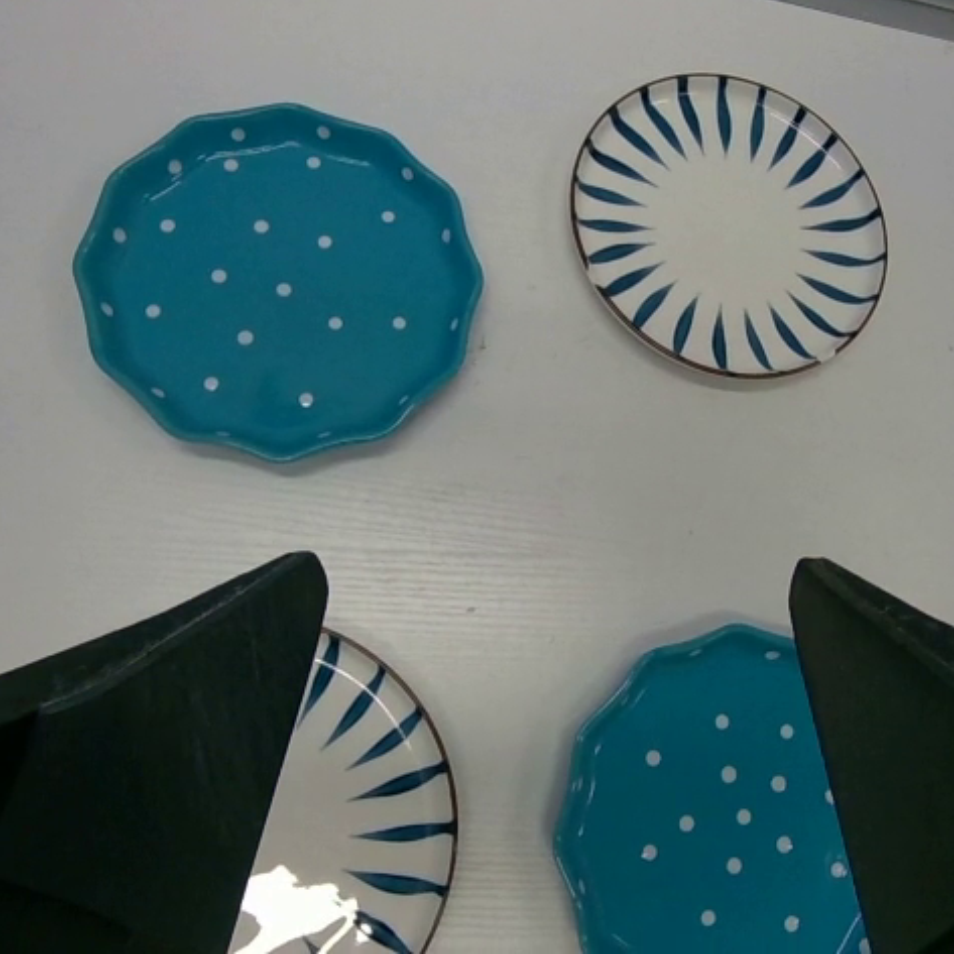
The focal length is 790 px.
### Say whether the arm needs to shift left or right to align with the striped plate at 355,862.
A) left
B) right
A

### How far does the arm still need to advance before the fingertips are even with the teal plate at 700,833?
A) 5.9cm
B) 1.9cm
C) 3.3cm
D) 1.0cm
C

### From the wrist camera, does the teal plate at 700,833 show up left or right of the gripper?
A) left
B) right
B

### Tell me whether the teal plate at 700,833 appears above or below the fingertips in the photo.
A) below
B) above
A

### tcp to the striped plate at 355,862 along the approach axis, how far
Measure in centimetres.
1.2cm

